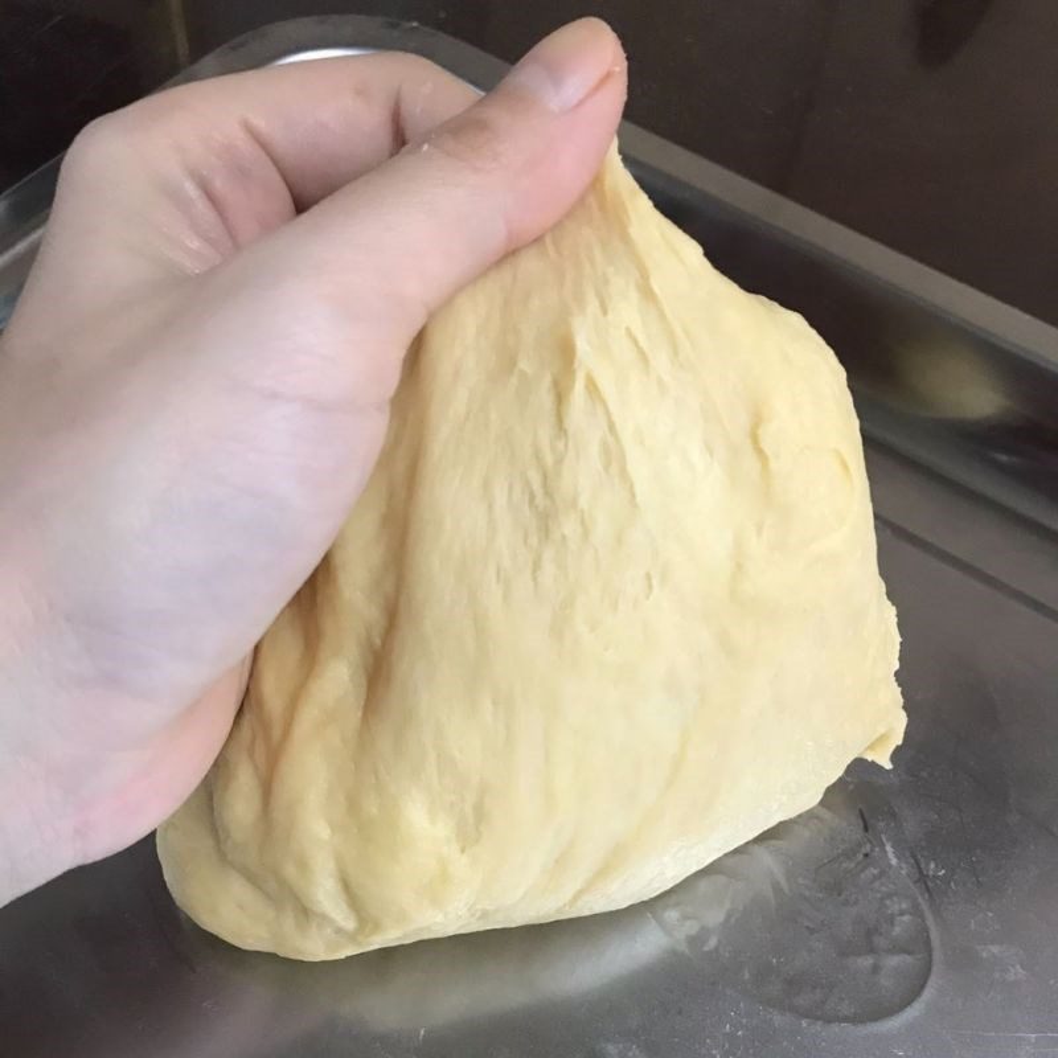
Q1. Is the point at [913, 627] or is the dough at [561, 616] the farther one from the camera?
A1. the point at [913, 627]

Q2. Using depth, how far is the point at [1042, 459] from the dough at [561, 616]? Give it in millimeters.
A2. 189 millimeters

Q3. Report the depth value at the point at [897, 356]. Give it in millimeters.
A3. 511 millimeters

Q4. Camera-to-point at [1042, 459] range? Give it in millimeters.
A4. 502 millimeters

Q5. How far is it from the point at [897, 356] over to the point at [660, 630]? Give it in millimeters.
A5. 170 millimeters

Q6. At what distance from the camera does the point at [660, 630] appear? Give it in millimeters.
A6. 370 millimeters

